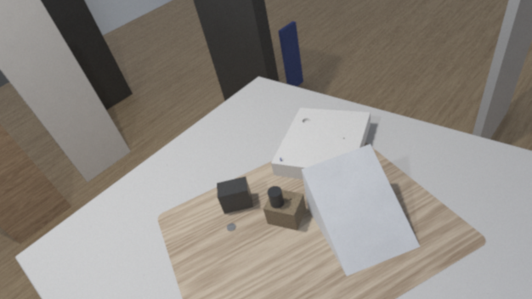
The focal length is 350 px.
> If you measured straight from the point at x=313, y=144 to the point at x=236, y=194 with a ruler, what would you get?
roughly 0.204 meters
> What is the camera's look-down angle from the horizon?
roughly 39°
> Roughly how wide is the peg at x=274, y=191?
roughly 0.026 meters
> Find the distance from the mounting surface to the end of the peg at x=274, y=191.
roughly 0.032 meters
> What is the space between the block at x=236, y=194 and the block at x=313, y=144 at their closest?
roughly 0.066 meters
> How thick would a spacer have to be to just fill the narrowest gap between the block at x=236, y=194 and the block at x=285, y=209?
roughly 0.044 meters
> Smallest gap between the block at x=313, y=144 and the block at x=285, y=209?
roughly 0.074 meters
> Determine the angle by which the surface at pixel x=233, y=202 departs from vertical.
roughly 0°
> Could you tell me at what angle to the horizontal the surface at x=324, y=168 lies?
roughly 33°
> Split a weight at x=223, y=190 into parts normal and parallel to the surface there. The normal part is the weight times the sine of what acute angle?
roughly 89°
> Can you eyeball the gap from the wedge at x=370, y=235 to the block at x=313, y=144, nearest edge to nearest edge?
roughly 0.009 meters
